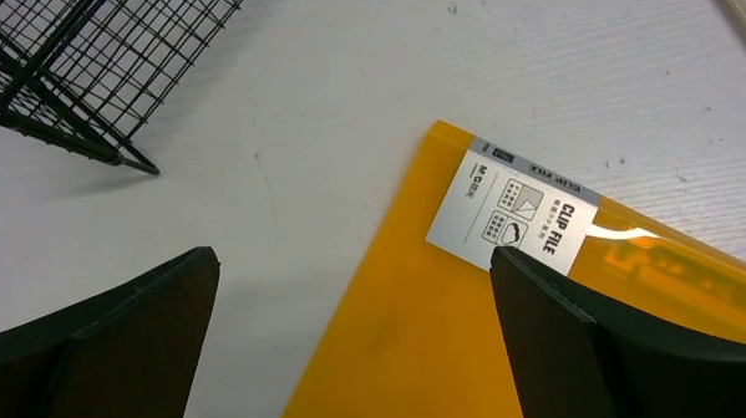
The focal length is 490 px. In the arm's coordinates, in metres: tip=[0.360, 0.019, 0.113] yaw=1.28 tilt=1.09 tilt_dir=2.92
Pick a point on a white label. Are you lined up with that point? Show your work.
White label: pixel (505, 199)
Where the gripper would land, going straight down: (391, 275)
Gap right in the image ≈ 0.059 m
Gap up in the image ≈ 0.035 m
Image right, in the arm's axes = (cos(yaw), sin(yaw)) = (cos(1.28), sin(1.28)) = (0.287, 0.958)
Image up, in the arm's axes = (-sin(yaw), cos(yaw)) = (-0.958, 0.287)
Move = gap right · image right + gap up · image up = 0.059 · (0.287, 0.958) + 0.035 · (-0.958, 0.287) = (-0.017, 0.067) m
Target = tip + move = (0.360, 0.019) + (-0.017, 0.067) = (0.343, 0.086) m
Distance to move = √((-0.017)² + 0.067²) = 0.069 m
Lined up (within 0.02 m)? 0.069 ≥ 0.02, so no
